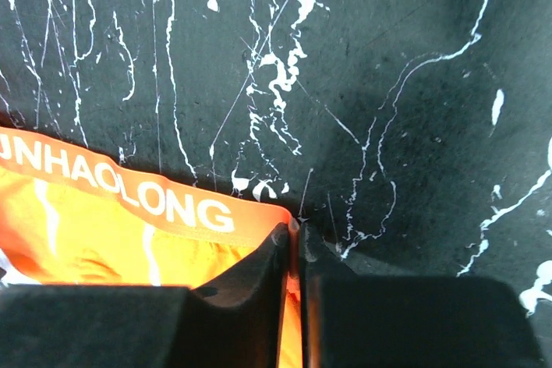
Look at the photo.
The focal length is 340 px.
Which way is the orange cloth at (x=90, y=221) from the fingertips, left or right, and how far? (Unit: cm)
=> 13.7 centimetres left.
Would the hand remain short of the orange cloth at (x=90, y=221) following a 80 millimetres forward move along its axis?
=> No.
